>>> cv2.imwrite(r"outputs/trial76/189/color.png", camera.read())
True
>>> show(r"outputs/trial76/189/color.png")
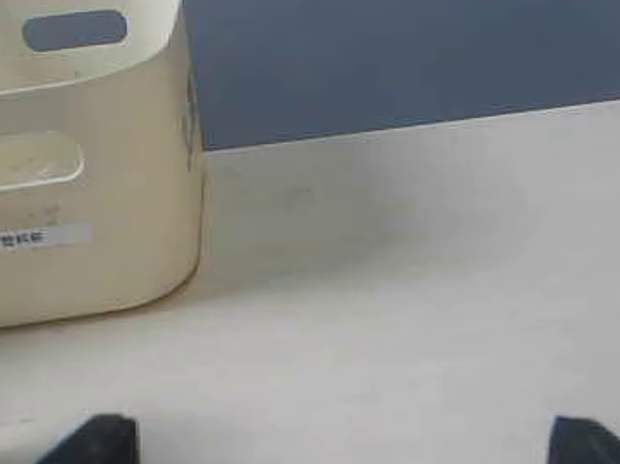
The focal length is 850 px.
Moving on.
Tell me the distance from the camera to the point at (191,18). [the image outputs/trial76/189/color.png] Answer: 95.8 centimetres
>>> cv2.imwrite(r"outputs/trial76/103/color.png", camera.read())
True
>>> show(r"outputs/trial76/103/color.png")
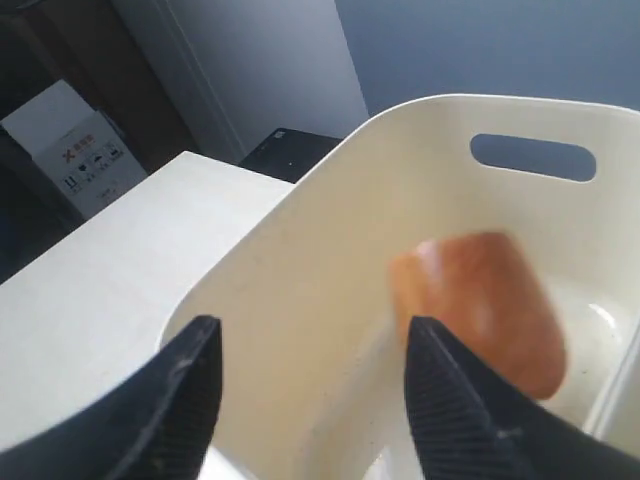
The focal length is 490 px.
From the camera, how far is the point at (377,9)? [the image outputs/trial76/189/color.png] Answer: 95.5 centimetres
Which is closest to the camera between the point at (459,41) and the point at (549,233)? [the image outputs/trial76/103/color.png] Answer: the point at (549,233)
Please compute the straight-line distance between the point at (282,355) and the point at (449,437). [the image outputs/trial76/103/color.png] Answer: 21.8 centimetres
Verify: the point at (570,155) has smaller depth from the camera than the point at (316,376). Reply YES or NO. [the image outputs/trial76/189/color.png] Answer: NO
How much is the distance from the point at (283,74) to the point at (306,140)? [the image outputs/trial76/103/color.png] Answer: 26.1 centimetres
